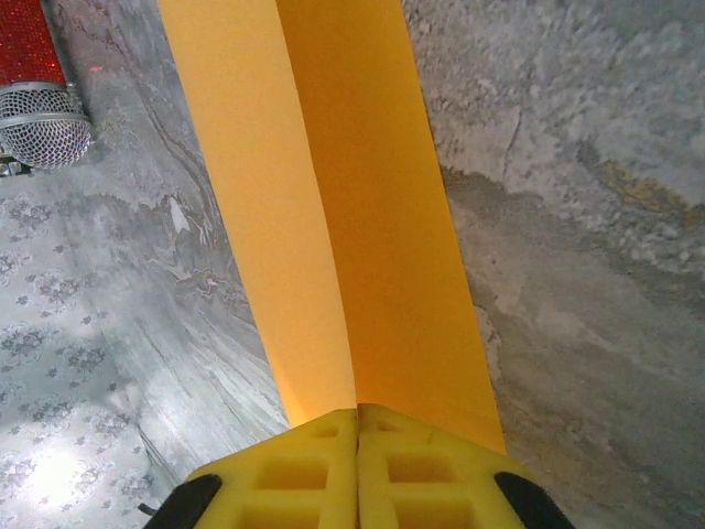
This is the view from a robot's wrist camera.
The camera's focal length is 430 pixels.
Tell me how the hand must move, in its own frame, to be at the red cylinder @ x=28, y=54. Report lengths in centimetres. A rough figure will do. left 19 centimetres, up 8 centimetres and forward 21 centimetres
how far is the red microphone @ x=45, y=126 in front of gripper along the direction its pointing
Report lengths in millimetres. roughly 196 millimetres
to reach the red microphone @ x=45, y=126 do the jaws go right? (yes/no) no
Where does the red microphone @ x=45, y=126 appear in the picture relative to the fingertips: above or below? above
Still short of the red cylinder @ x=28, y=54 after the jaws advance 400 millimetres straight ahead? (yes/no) no
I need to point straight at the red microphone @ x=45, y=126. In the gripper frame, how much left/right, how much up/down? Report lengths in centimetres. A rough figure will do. left 18 centimetres and up 4 centimetres
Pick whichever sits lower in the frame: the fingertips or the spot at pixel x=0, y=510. the spot at pixel x=0, y=510
